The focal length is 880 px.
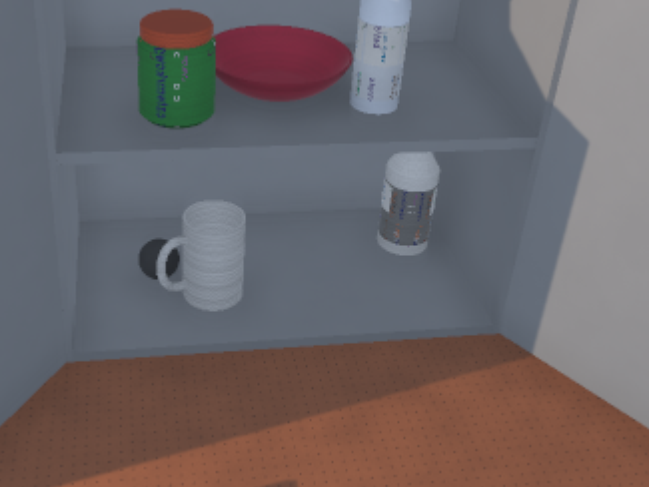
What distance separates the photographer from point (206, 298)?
3.293ft

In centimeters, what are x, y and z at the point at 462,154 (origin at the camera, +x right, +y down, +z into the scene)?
(16.8, -11.1, 110.0)

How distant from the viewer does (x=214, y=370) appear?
0.954 meters

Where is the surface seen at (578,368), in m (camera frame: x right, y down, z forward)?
(0.269, 0.132, 0.980)

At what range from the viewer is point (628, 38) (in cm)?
80.0

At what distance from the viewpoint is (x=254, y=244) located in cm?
113.1

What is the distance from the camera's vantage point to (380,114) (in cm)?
91.6

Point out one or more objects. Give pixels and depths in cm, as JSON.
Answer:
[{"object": "mug", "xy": [208, 256], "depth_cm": 97.0}, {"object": "bowl", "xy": [280, 62], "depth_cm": 99.0}, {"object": "jar", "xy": [176, 68], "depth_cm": 81.3}]

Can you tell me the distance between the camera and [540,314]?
3.250ft

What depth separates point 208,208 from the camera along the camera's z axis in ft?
3.322

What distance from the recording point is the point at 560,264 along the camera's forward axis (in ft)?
3.104
